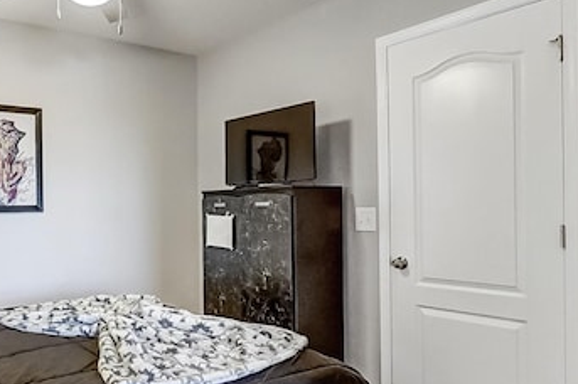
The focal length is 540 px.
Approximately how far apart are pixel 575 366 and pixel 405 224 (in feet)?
3.12

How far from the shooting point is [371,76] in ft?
10.0

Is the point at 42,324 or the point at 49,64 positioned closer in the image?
the point at 42,324

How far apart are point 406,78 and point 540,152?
766 mm

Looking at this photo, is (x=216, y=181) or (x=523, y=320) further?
(x=216, y=181)

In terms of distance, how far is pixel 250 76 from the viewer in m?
3.83

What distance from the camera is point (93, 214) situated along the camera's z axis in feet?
12.1

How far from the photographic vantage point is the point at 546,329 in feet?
7.69

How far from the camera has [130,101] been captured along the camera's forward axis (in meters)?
3.91

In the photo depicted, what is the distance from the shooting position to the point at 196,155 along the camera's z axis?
4290 mm

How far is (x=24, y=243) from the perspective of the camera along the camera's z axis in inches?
131

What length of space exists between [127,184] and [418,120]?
2.13 meters

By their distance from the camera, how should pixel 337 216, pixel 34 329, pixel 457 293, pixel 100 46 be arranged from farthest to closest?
1. pixel 100 46
2. pixel 337 216
3. pixel 457 293
4. pixel 34 329

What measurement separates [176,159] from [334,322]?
1.87m

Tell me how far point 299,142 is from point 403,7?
2.90 feet

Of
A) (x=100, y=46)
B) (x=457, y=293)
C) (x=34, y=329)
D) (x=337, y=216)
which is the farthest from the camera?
(x=100, y=46)

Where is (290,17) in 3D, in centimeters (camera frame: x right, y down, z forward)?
(-1, -110, 350)

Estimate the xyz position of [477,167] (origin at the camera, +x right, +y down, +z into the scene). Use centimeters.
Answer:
(84, -11, 259)

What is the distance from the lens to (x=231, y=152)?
12.1 ft

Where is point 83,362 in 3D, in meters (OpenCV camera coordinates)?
(-0.68, 0.57, 1.69)

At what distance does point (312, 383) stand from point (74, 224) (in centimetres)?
248

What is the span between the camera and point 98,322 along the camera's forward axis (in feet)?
6.92

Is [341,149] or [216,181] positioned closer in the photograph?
[341,149]
